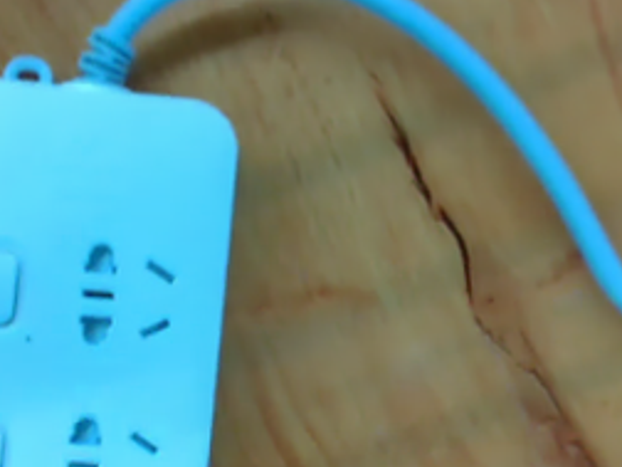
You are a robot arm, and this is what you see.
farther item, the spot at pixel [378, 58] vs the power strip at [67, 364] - the spot at pixel [378, 58]
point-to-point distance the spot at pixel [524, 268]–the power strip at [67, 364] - 12.6cm
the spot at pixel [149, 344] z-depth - 26.6cm
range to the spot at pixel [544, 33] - 30.9cm
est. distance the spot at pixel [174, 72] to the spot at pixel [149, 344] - 7.5cm
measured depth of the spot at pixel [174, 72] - 29.5cm
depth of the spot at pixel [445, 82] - 30.5cm
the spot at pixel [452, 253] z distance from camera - 30.6cm
